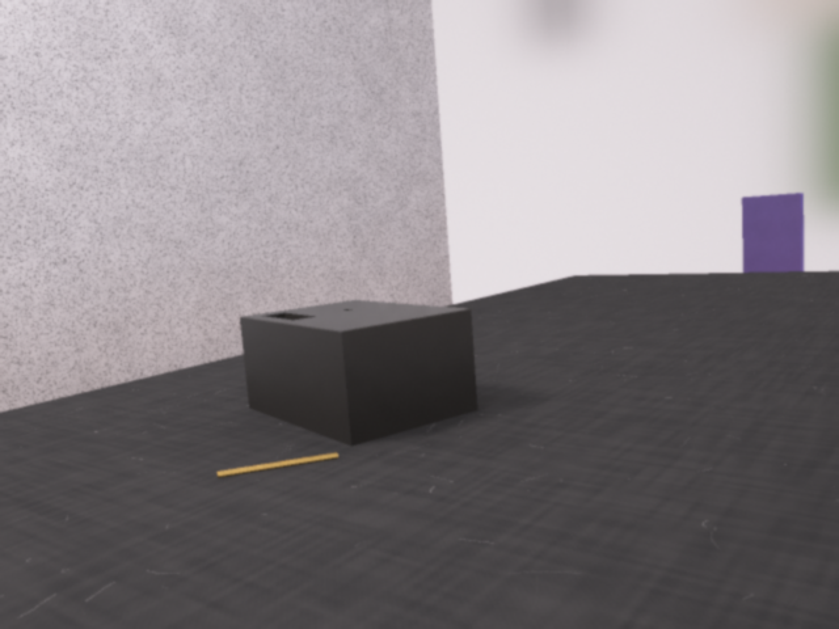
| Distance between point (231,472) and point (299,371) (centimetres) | 8.2 |
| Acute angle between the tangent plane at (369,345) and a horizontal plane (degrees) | 90 |
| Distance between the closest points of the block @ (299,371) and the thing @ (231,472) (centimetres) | 1.7 |
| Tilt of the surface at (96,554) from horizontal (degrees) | 0 |
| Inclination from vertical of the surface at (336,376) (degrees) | 0 |
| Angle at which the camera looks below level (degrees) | 7 |
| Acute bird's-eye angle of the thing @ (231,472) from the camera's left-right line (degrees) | 16 |
